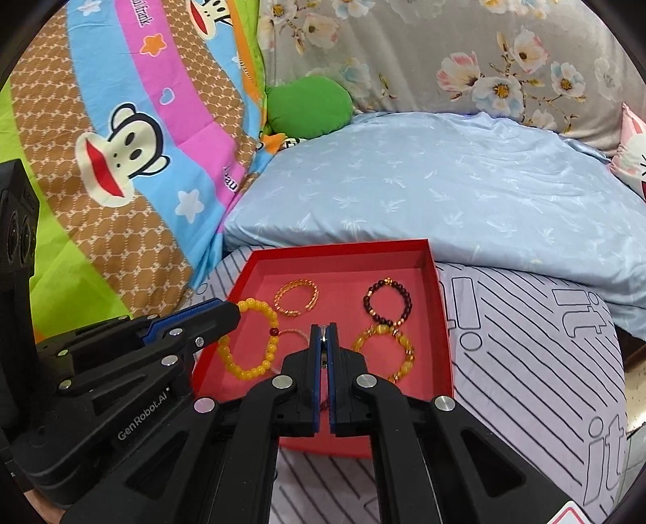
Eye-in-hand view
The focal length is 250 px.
Q: How far away from the viewer does pixel 160,96 sit?
A: about 335 millimeters
Q: How far away from the viewer does pixel 271,127 sit?
A: about 792 millimeters
Q: How far away from the viewer does pixel 532,283 sit?
A: about 247 millimeters
